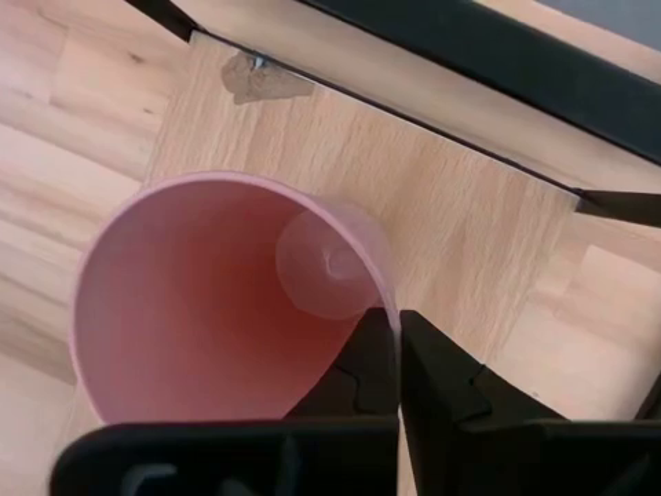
**Question:** Point to the cup, then give the depth in meters. (Use "unknown" if it's out of view.)
**Answer:** column 226, row 303, 0.163 meters

**Question:** what is distance of the spot at column 495, row 79 to the camera
(in meters) Just the number.
**Answer:** 0.070

**Question:** Which object has the greater depth, the spot at column 650, row 123 or the spot at column 229, row 72?
**Answer:** spot at column 229, row 72

